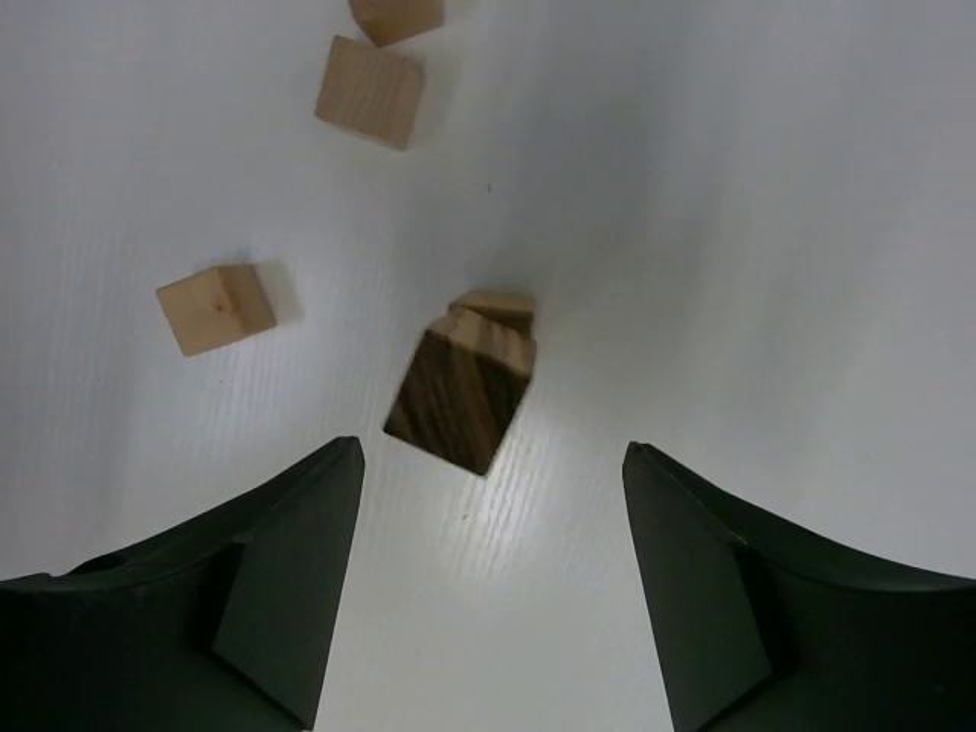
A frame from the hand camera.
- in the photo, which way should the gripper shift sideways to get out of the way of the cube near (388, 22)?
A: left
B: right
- B
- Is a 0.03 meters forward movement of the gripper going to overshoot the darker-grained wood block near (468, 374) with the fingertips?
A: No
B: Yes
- B
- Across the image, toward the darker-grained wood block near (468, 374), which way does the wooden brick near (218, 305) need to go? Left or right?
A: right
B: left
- A
